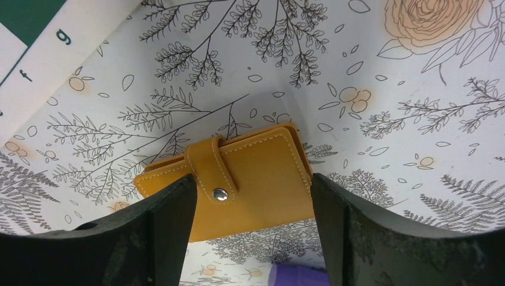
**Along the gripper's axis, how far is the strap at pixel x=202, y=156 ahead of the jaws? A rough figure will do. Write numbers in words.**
Six millimetres.

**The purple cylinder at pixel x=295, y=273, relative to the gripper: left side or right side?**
Right.

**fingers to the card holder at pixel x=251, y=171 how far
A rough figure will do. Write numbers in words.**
Four millimetres.

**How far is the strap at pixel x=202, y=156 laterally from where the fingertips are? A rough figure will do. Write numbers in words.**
Left: twenty-eight millimetres.

